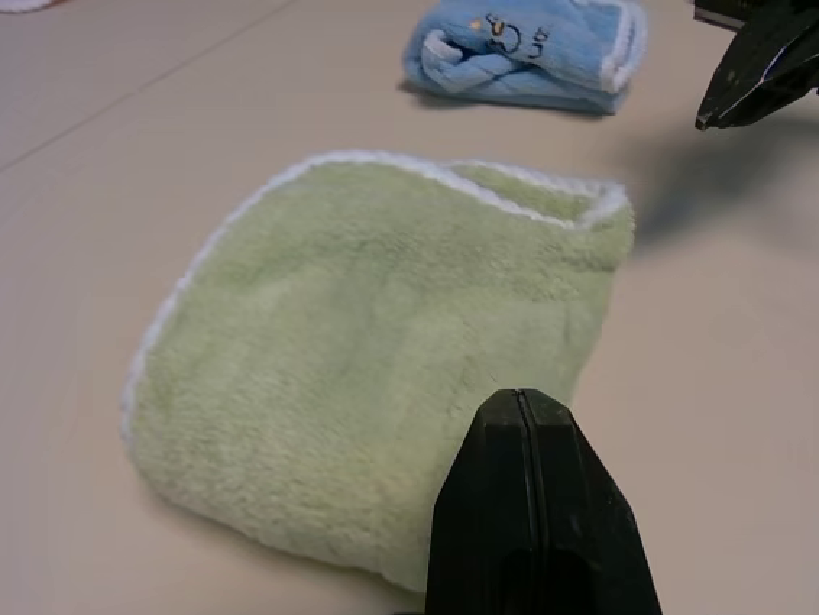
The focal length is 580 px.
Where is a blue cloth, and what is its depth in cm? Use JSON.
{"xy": [554, 54], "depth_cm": 33.0}
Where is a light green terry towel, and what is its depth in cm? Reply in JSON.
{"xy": [323, 355], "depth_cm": 17.0}
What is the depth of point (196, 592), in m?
0.159
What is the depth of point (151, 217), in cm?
29.3
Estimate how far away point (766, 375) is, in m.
0.214
